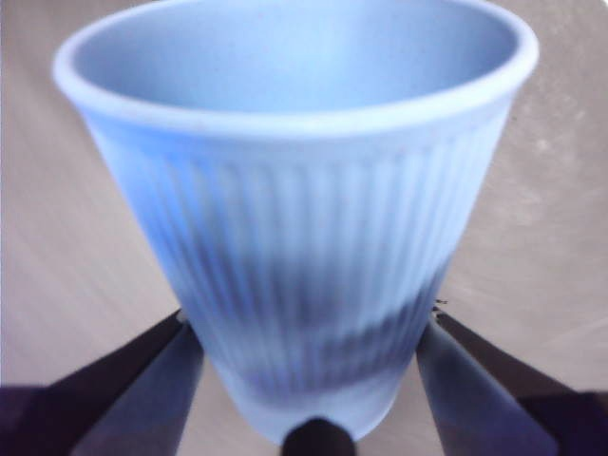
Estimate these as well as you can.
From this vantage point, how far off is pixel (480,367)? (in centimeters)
I'd estimate 9 cm.

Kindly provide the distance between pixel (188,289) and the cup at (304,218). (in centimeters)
It comes to 3 cm.

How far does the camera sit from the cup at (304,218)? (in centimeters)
About 6 cm from the camera.

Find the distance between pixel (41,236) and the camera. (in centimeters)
About 22 cm.

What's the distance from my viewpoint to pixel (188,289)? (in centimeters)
The camera is 8 cm from pixel (188,289).

